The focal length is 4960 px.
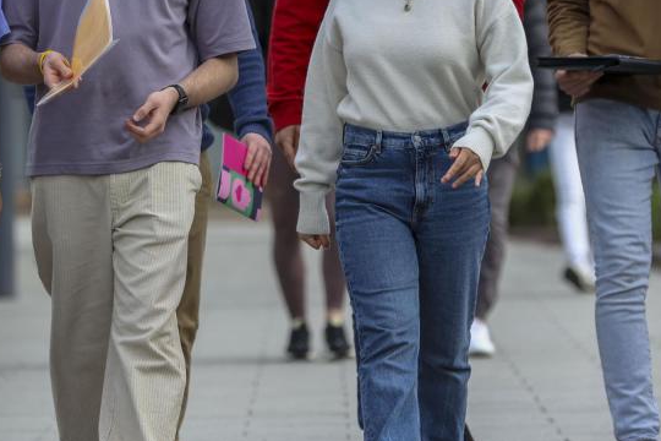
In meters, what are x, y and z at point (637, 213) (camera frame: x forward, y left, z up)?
(13.78, -0.85, 0.02)

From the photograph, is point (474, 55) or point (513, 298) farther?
point (513, 298)

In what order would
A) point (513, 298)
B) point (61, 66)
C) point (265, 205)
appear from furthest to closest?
point (265, 205) → point (513, 298) → point (61, 66)

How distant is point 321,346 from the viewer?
22985 millimetres

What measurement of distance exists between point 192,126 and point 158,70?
0.29 m

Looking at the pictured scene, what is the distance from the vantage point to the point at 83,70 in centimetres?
1220

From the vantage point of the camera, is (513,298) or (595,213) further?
(513,298)

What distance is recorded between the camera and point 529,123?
2349 centimetres

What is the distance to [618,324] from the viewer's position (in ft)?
44.8

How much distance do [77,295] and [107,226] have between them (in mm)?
197

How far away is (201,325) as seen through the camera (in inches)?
1006

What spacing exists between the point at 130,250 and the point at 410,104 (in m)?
0.79

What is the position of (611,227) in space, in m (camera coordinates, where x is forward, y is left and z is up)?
(13.75, -0.78, -0.02)

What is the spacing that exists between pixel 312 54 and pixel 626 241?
1.33 metres

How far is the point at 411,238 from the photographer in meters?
12.6

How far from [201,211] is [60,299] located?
86 centimetres

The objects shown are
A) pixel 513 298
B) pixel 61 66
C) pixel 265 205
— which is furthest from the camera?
pixel 265 205

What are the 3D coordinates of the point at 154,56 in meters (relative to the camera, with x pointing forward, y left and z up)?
(12.48, 0.44, 0.41)

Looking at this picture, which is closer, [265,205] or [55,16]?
[55,16]

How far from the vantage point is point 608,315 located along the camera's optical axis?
13687 mm

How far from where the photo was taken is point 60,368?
41.6 feet

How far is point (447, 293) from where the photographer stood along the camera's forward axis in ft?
41.3

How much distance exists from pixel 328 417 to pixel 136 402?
5.41m
